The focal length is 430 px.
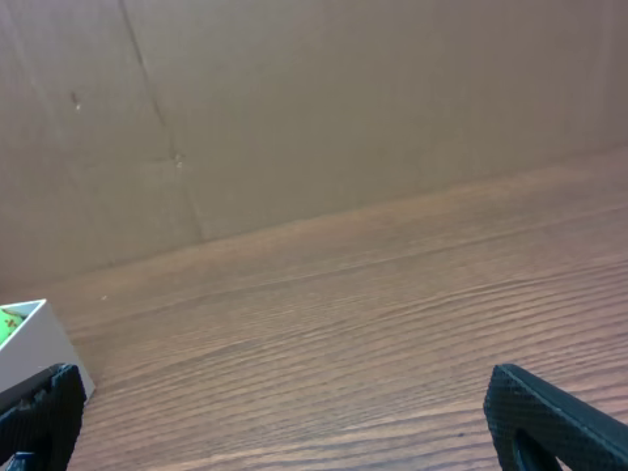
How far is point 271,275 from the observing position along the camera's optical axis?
20.17 inches

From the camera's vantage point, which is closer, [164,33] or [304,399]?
[304,399]

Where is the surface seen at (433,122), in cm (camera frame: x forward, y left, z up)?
(60.0, -16.4, 15.7)

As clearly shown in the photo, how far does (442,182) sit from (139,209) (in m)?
0.447

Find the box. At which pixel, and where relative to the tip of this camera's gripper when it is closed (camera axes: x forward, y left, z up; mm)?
[29,352], offset (218, 214, -57)

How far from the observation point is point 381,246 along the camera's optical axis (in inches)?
20.68

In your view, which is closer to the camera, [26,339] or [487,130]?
[26,339]

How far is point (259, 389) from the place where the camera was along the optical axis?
35.1 centimetres

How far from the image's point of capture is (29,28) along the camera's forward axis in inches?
18.96

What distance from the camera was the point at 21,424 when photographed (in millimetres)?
70

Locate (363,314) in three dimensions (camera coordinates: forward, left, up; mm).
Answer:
(415, -46, -76)

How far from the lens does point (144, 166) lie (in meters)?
0.572

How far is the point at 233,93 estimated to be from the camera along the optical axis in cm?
54.7

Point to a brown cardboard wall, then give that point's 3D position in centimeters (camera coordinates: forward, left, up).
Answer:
(255, 106), at (55.9, 7.8, 17.1)

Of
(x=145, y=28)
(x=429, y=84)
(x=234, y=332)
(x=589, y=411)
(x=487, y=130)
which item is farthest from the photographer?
(x=487, y=130)

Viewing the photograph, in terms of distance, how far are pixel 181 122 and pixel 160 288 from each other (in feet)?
0.728

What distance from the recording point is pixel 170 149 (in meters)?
0.567

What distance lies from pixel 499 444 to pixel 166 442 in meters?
0.293

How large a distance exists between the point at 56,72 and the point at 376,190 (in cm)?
45.5
